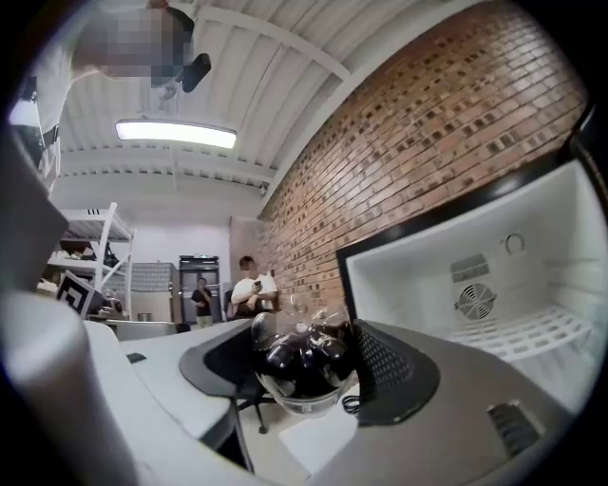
Question: Determine whether the spot at pixel (414, 192) is located at a distance greater than 1 m from the camera.
[A] No
[B] Yes
Answer: A

Question: What distance separates the spot at pixel (232, 178) from the camera?
[A] 2.0 m
[B] 3.7 m
[C] 1.1 m
[D] 6.6 m
Answer: A

Question: How far is the spot at pixel (308, 132) to the spot at pixel (252, 135)?
[A] 0.7 m
[B] 0.4 m
[C] 1.4 m
Answer: A

Question: Can you tell how far the spot at pixel (252, 135) is from the camera?
[A] 2.6 m
[B] 1.5 m
[C] 0.8 m
Answer: B

Question: If you stretched a string from the spot at pixel (232, 178) straight to the spot at pixel (223, 121), how long would it be?
[A] 0.1 m
[B] 0.9 m
[C] 0.2 m
[D] 0.4 m
Answer: B

